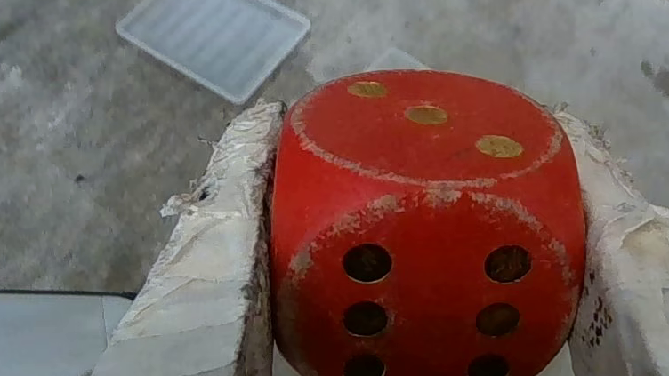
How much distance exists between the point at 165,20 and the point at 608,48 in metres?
0.702

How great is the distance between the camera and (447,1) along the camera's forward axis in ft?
2.962

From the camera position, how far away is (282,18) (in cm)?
91.1

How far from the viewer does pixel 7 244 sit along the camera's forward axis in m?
0.791

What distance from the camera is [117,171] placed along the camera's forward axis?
0.822m

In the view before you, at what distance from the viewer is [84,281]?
75.9cm

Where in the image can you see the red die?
(427,241)

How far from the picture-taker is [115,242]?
778 mm

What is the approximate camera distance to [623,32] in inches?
33.62

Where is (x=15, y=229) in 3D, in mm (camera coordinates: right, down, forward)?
(-433, 56, 799)

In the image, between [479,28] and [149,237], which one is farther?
[479,28]

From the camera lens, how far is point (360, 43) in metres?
0.881

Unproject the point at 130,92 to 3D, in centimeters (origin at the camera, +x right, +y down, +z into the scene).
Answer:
(-31.1, -14.5, 87.7)

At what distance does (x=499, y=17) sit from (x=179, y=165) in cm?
54.0

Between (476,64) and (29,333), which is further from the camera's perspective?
(476,64)

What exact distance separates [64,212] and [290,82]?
0.363m

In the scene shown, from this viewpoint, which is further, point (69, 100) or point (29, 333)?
point (69, 100)

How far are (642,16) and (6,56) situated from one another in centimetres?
101.5
